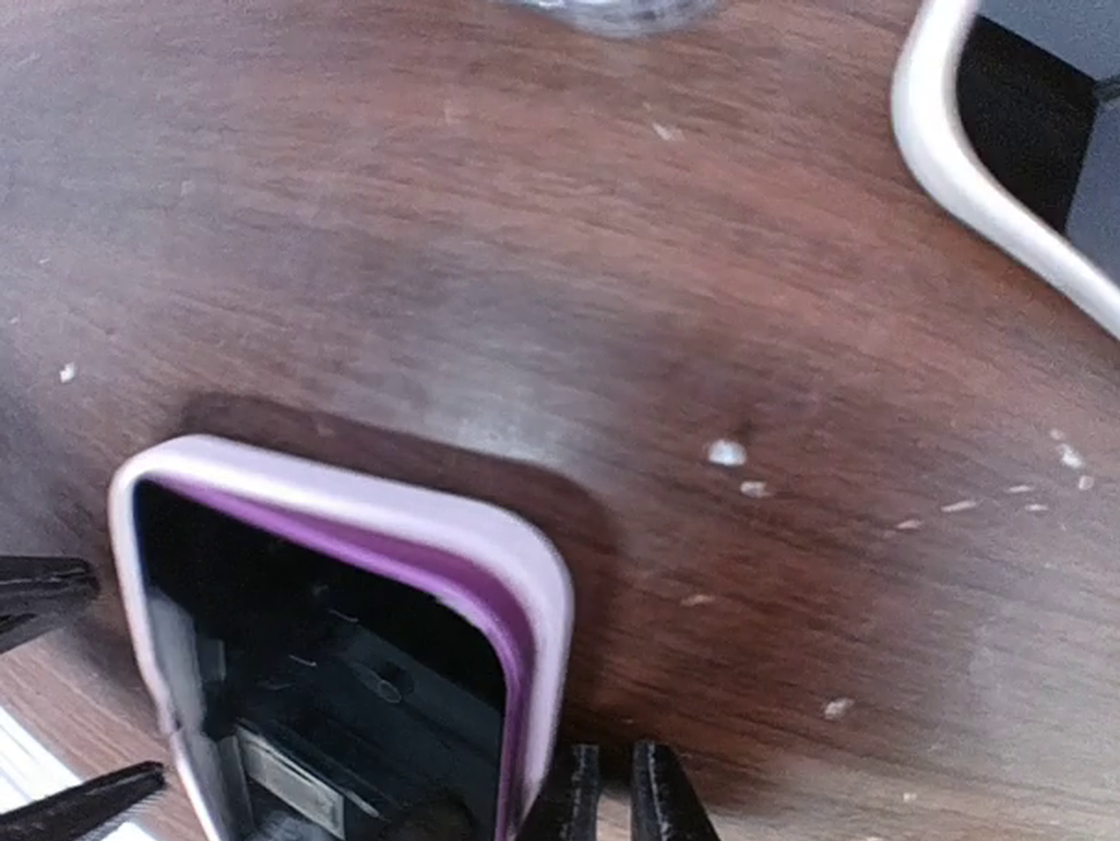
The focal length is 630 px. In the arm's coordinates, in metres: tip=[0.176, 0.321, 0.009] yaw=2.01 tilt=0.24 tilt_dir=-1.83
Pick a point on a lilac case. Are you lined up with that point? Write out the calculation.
Lilac case: at (527, 610)
Going straight down, the gripper lands at: (612, 769)
Offset right in the image: about -0.008 m
Offset up in the image: about 0.036 m
Image right, in the arm's axes = (cos(yaw), sin(yaw)) = (cos(2.01), sin(2.01)) = (-0.425, 0.905)
Image up, in the arm's axes = (-sin(yaw), cos(yaw)) = (-0.905, -0.425)
Move = offset right * image right + offset up * image up = -0.008 * (-0.425, 0.905) + 0.036 * (-0.905, -0.425) = (-0.029, -0.023) m
Goal = tip + move = (0.176, 0.321) + (-0.029, -0.023) = (0.147, 0.298) m
Length of the move = sqrt((-0.029)^2 + (-0.023)^2) = 0.037 m
Lined up (within 0.02 m)? 0.037 >= 0.02, so no
